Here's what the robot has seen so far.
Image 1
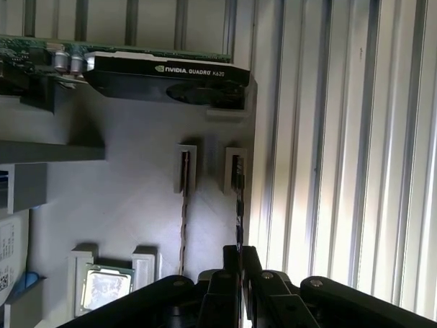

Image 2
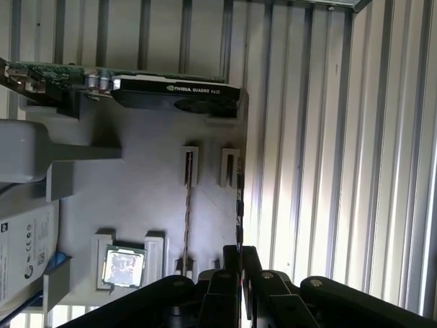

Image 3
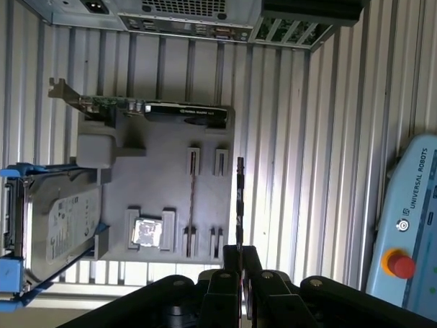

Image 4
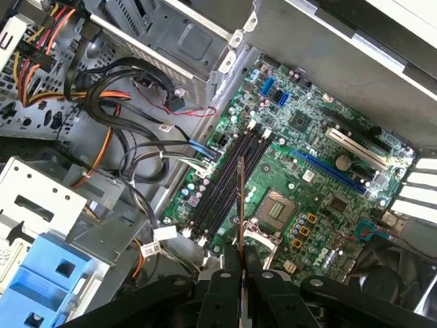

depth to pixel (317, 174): 35.7 centimetres
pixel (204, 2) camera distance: 31.5 centimetres
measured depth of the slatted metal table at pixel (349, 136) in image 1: 23.6 centimetres
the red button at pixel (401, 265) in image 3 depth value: 34.8 centimetres
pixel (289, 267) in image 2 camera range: 28.6 centimetres
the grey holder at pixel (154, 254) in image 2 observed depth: 26.2 centimetres
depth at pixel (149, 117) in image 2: 26.4 centimetres
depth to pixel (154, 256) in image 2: 26.3 centimetres
